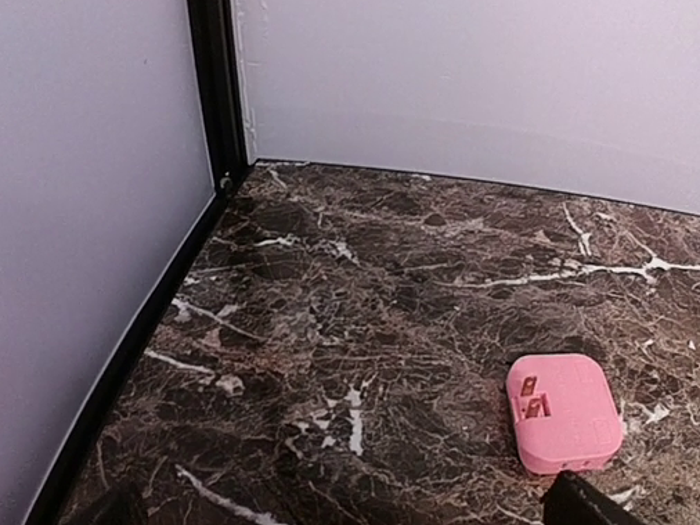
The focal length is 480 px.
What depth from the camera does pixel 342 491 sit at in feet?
0.67

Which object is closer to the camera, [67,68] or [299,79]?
[67,68]

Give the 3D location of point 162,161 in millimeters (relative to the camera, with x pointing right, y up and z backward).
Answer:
(-147, 79, -348)

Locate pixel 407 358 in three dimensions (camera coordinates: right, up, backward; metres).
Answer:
(0.033, -0.054, -0.264)

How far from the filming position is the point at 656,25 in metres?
0.31

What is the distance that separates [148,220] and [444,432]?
25.3 centimetres

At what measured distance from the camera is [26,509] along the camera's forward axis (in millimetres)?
199

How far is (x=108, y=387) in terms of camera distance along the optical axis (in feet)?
0.81

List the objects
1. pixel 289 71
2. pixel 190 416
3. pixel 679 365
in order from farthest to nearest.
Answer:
1. pixel 289 71
2. pixel 679 365
3. pixel 190 416

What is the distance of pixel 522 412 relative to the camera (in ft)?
0.71

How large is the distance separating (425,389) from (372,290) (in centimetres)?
8.1

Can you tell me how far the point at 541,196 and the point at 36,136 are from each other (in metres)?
0.38

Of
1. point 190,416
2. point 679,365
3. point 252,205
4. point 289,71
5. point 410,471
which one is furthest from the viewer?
point 289,71

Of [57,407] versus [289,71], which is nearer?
[57,407]

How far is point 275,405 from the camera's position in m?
0.24

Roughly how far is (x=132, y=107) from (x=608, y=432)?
0.36m

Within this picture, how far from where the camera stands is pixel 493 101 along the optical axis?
392 millimetres

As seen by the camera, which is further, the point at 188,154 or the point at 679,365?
the point at 188,154

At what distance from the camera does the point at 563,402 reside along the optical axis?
0.720 feet

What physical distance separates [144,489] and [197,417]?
0.05 meters

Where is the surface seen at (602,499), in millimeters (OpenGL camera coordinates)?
(49, -46, -75)

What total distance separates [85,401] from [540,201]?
1.254ft

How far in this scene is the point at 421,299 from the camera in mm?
300
